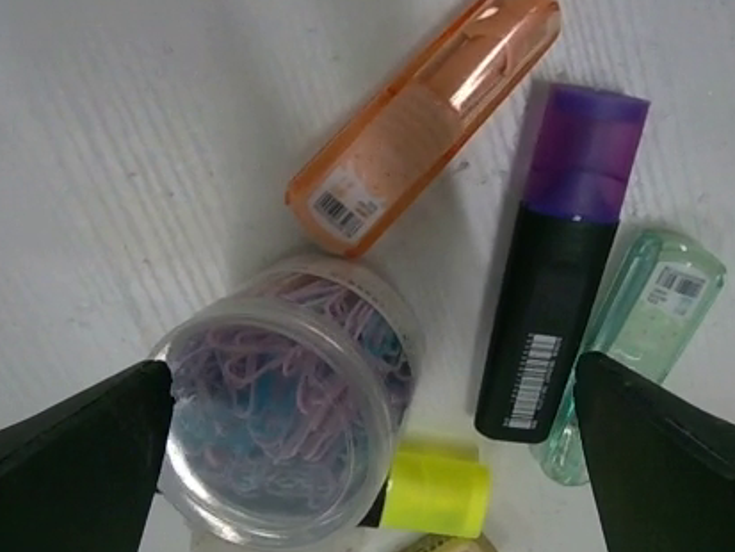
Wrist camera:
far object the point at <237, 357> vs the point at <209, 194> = the point at <209, 194>
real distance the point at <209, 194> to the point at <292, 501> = 8 cm
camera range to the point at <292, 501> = 17 cm
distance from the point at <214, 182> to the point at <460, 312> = 8 cm
